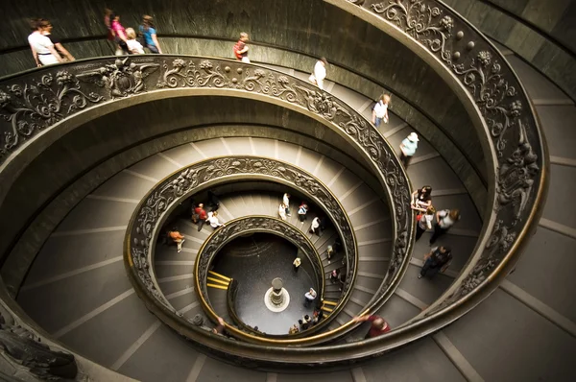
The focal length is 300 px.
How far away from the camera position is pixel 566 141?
16.4ft

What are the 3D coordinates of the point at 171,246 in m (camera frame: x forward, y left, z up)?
(10.30, 3.96, -1.87)

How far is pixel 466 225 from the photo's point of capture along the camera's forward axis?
20.6ft

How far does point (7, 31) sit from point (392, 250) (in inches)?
357

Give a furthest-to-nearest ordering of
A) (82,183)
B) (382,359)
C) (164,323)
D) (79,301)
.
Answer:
(82,183) > (79,301) > (164,323) > (382,359)

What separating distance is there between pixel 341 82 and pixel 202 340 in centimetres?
787

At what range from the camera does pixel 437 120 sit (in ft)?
24.4

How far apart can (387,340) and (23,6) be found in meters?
8.42

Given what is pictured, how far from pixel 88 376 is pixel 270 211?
9.58 metres

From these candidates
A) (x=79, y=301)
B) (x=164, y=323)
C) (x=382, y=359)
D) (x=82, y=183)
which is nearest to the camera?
(x=382, y=359)

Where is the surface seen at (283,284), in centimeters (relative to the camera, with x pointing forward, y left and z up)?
(1231, 18, -380)

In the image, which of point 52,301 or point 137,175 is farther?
point 137,175

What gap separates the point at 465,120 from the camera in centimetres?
673

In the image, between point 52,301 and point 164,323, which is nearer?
point 164,323

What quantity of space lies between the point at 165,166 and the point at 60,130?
335 centimetres

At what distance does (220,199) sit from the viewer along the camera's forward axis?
39.5 feet

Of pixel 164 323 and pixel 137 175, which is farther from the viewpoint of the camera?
pixel 137 175

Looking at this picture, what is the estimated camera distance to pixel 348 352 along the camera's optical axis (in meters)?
3.38

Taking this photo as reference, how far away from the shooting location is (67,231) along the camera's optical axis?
714cm

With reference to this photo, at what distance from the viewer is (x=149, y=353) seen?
4.44 m

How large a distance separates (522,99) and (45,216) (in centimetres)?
951

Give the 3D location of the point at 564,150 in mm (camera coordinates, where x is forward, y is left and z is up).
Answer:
(4859, -4433, 653)

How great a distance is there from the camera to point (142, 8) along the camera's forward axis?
7.45m
